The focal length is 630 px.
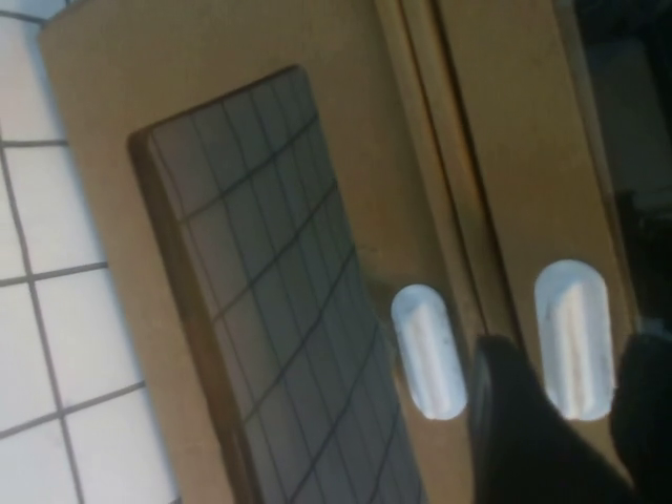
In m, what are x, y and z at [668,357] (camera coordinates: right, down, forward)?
(0.053, 0.015, 0.100)

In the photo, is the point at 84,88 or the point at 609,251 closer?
the point at 609,251

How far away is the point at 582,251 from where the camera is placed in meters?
0.158

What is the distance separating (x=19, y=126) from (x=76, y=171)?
0.026 m

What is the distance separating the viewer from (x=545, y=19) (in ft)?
0.500

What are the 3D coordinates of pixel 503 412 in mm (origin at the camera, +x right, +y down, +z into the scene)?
(23, 20, 83)

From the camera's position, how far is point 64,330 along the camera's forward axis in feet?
0.774

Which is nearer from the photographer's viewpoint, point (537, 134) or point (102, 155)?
point (537, 134)

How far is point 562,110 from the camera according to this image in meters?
0.155

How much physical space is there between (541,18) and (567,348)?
0.263ft

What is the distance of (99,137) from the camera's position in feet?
0.780

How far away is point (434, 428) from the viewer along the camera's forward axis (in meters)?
0.187

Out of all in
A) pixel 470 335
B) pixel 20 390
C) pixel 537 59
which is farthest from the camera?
pixel 20 390

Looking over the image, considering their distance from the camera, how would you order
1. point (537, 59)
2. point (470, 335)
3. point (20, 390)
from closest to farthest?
point (537, 59), point (470, 335), point (20, 390)

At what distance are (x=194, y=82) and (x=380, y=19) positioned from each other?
0.235ft

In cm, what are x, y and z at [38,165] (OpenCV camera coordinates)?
(-11.0, -3.6, 24.2)

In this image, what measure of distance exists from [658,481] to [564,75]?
9.5 cm

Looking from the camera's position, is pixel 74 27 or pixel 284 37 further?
pixel 74 27

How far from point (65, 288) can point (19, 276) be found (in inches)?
0.68

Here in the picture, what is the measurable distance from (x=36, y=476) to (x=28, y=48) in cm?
16.0

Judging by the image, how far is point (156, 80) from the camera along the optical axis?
0.718ft

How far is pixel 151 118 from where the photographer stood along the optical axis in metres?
0.223

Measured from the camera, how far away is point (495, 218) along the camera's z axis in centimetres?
16.6
